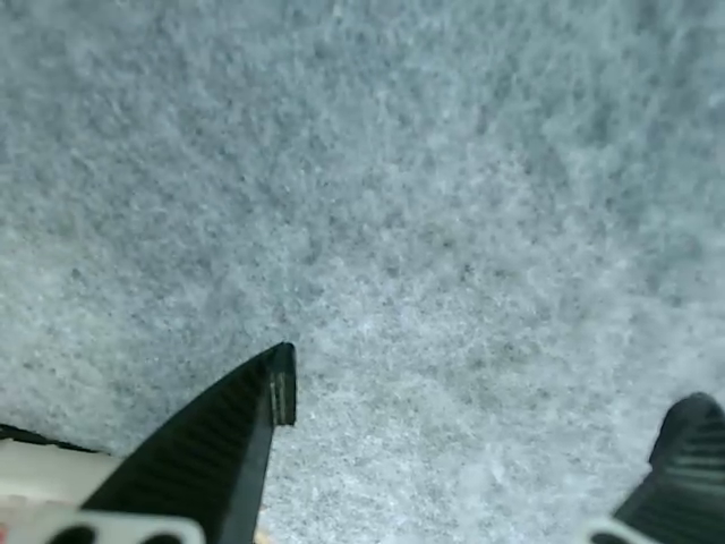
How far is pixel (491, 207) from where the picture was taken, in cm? 12.1 cm
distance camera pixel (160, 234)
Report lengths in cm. 13.1 cm
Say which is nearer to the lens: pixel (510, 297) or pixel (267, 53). pixel (267, 53)
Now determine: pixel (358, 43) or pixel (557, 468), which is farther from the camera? pixel (557, 468)
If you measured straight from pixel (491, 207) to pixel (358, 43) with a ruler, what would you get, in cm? 4.7 cm
